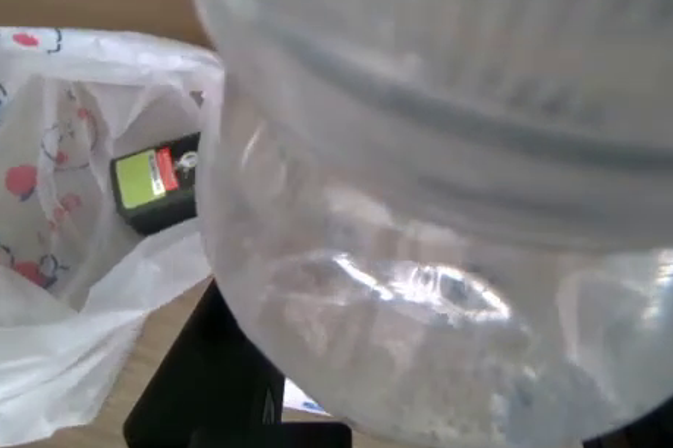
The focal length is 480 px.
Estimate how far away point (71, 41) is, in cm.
34.3
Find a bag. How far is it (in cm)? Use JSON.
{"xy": [37, 283], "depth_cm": 37.6}
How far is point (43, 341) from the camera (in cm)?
27.7
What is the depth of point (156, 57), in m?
0.374
